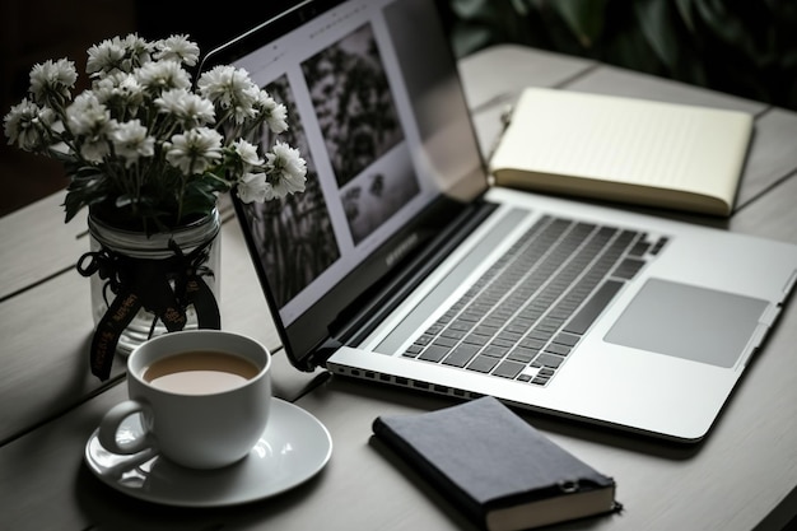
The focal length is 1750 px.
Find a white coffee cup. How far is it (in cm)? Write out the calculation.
Position in the image: (194, 399)
Edge pixels: (98, 431), (270, 372)
Apparent span = √((270 − 98)² + (431 − 372)²) = 182 px
Actual span ≈ 11.1 cm
Distance from the camera = focal length × actual span ÷ apparent span = 1750 × 11.1 ÷ 182 = 106.7 cm
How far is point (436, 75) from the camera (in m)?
1.439
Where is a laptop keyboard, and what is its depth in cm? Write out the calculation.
Position in the image: (536, 301)
Edge pixels: (427, 362), (646, 234)
Apparent span = √((646 − 427)² + (362 − 234)²) = 254 px
Actual span ≈ 18.8 cm
Distance from the camera = focal length × actual span ÷ apparent span = 1750 × 18.8 ÷ 254 = 129.5 cm
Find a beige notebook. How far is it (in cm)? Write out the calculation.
Position in the image: (623, 149)
Edge pixels: (500, 139), (742, 159)
Apparent span = √((742 − 500)² + (159 − 139)²) = 243 px
Actual span ≈ 21.1 cm
Distance from the camera = focal length × actual span ÷ apparent span = 1750 × 21.1 ÷ 243 = 152.0 cm
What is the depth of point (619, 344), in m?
1.235
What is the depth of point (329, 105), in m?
1.293
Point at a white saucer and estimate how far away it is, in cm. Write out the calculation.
Position in the image: (228, 483)
Edge pixels: (96, 475), (330, 450)
Apparent span = √((330 − 96)² + (475 − 450)²) = 235 px
Actual span ≈ 14.7 cm
Distance from the camera = focal length × actual span ÷ apparent span = 1750 × 14.7 ÷ 235 = 109.5 cm
